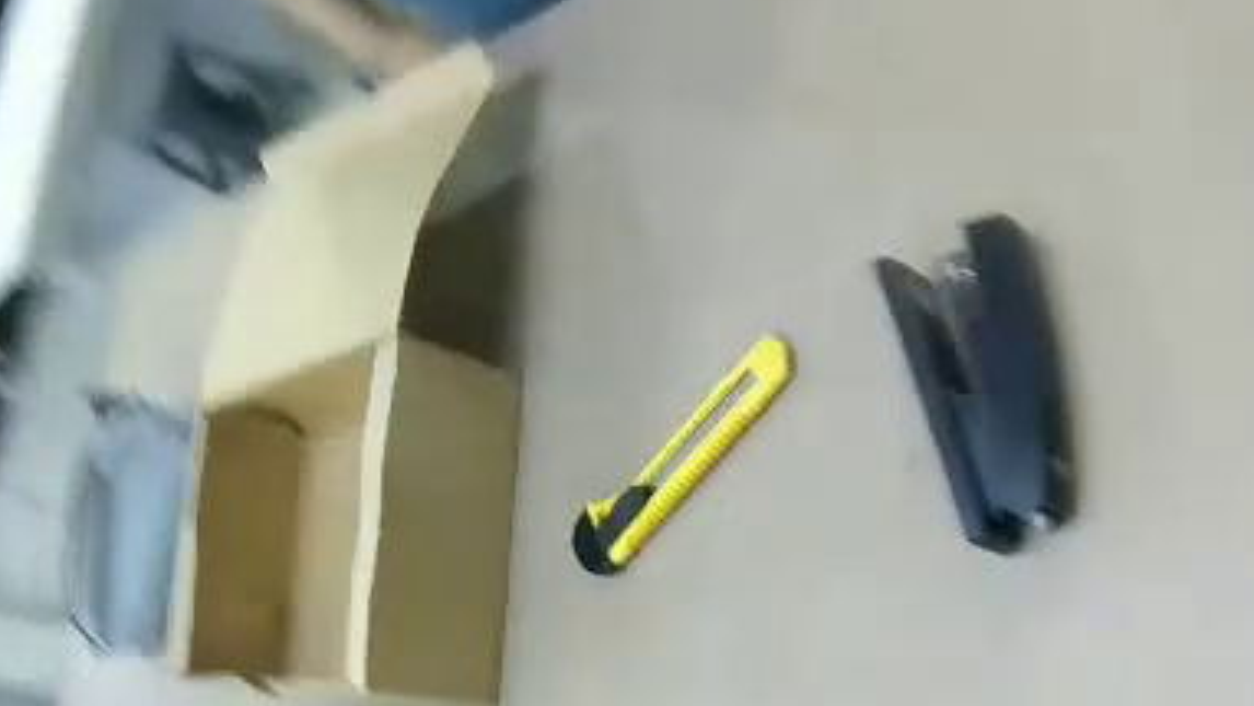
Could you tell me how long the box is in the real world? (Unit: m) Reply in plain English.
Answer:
Somewhere around 0.38 m.
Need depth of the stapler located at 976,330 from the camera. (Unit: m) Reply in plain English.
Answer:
The depth is 0.39 m.
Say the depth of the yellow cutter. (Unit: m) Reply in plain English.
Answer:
That's 0.56 m.
